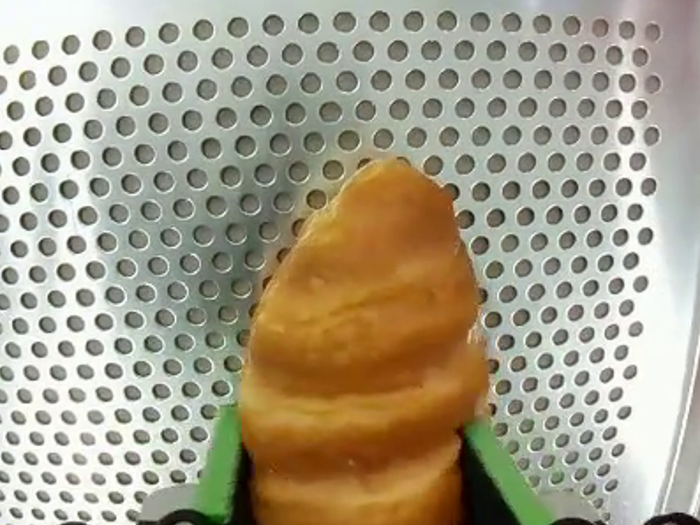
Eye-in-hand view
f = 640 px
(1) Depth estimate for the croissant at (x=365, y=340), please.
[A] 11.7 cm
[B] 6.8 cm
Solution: A
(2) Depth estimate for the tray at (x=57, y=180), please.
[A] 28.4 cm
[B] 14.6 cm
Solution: B
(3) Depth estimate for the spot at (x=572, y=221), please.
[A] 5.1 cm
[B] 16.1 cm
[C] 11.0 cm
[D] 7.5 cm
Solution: B
